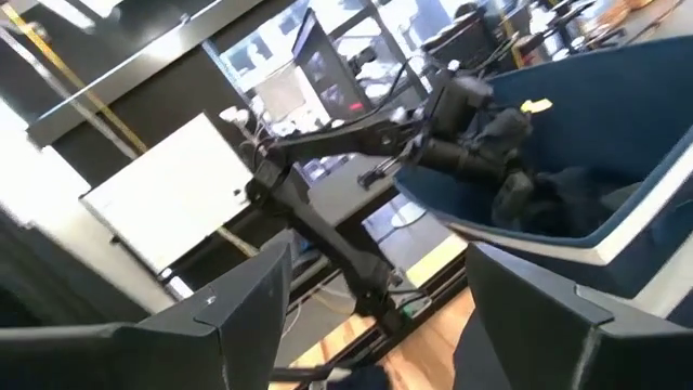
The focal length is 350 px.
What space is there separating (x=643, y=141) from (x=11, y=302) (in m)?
2.904

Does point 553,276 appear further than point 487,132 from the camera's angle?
No

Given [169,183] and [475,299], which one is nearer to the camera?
[475,299]

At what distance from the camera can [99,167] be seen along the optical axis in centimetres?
314.5

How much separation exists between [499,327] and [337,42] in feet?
3.933

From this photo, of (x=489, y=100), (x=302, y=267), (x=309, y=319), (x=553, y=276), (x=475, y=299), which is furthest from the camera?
(x=309, y=319)

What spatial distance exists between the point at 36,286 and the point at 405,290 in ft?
7.953

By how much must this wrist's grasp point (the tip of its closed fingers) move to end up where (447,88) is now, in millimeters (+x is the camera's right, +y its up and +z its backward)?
(107, 153, -327)

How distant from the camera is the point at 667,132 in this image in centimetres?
44.8

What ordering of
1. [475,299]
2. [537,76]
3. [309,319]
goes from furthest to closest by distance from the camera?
1. [309,319]
2. [537,76]
3. [475,299]

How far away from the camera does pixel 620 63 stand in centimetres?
45.0

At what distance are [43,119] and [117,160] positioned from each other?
2.085 feet

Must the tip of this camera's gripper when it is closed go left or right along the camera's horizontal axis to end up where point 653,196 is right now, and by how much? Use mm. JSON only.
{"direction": "right", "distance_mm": 231}

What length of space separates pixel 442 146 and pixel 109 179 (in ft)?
11.349

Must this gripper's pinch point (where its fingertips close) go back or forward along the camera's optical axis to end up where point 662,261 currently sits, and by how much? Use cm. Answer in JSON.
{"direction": "forward", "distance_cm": 20.7}

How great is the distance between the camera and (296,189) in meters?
0.627

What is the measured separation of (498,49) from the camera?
2.501m

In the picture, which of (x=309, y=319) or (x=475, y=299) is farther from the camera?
(x=309, y=319)

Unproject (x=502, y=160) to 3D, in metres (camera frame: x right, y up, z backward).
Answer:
(0.201, 0.047, -0.471)

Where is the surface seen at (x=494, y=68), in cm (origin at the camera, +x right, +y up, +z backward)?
(100.3, 90.6, -248.5)

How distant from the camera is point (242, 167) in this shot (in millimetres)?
3326

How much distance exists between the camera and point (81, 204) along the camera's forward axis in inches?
120.79

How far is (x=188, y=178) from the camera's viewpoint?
10.558ft

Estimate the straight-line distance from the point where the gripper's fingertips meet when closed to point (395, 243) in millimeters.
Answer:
2963

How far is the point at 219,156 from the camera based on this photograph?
10.718 ft

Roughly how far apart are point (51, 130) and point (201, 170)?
1.280 metres

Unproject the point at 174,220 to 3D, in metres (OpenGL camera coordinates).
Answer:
(-1.655, -0.225, -3.243)
